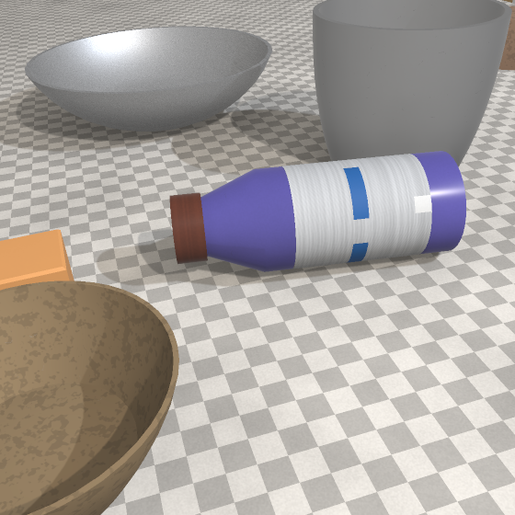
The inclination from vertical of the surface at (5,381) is 29°.
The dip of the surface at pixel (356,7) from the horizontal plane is 90°.
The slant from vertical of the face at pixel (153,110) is 37°.
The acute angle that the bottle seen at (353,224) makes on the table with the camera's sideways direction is 8°.
